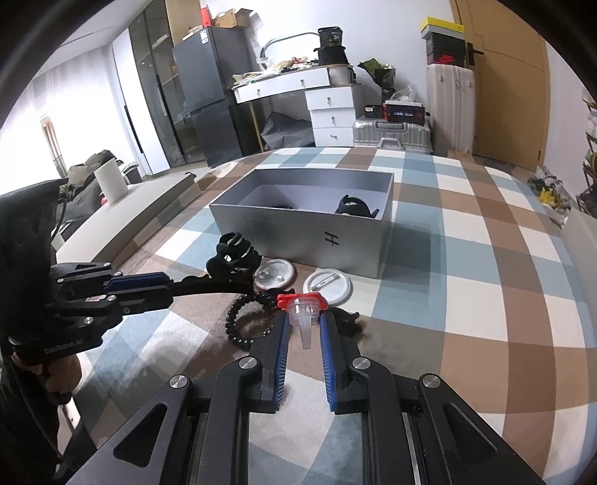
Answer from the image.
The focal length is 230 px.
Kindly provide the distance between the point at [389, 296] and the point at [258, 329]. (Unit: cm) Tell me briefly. About 11.6 cm.
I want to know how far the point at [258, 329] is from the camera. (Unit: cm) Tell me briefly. Looks like 18.5 cm.
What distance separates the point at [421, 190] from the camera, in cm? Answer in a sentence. It's roughly 30.9 cm from the lens.
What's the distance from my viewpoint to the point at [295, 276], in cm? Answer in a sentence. The depth is 22.4 cm.
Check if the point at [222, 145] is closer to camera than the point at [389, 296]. No
